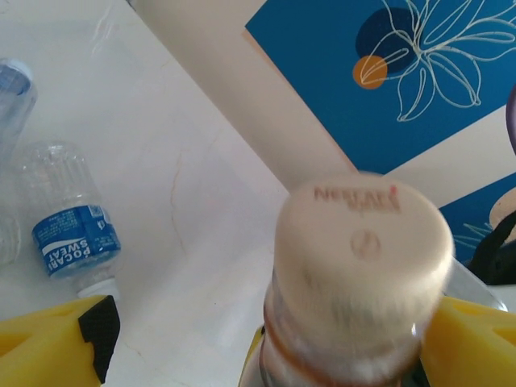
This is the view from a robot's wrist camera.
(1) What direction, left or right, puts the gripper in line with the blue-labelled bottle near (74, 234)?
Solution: Left, that's it.
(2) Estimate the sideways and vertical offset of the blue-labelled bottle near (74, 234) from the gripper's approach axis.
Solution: You'd move 6.2 inches left and 2.9 inches down.
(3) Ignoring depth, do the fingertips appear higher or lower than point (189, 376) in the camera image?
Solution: The fingertips are higher in the camera image.
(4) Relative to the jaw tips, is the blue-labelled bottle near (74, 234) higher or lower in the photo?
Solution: The blue-labelled bottle near (74, 234) is higher in the photo.
